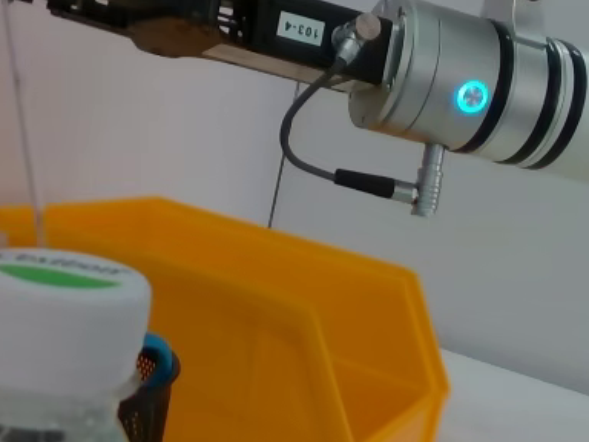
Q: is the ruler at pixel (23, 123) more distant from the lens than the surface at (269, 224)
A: Nope.
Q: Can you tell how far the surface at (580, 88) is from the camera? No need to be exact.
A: Maybe 44 centimeters.
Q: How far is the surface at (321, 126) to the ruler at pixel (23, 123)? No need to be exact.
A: They're about 37 centimeters apart.
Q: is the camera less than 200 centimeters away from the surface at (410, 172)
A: Yep.
